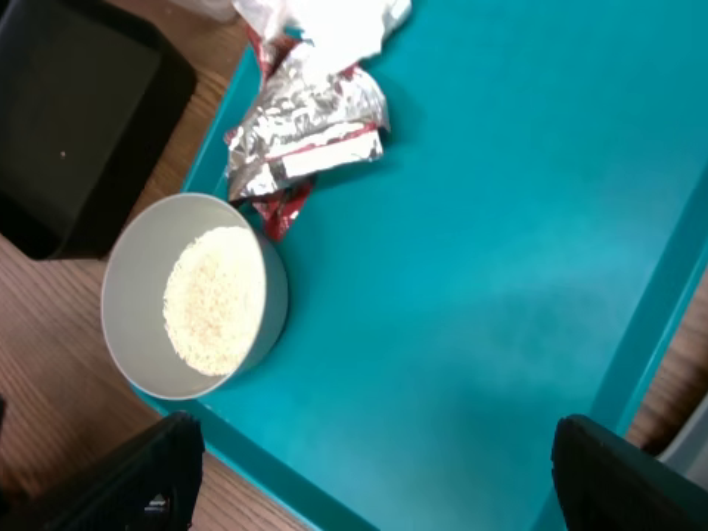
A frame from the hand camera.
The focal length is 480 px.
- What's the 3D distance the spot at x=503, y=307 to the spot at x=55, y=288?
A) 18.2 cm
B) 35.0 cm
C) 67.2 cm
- B
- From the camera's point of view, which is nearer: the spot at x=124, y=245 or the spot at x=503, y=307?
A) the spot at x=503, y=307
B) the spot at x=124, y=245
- A
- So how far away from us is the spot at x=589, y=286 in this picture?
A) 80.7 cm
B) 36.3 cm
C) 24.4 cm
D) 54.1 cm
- C
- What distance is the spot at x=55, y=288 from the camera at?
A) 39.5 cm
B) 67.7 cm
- A
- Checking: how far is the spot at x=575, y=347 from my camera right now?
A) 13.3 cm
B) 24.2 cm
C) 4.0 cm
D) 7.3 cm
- B
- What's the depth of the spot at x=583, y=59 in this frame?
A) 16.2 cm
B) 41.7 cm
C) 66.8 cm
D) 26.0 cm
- D
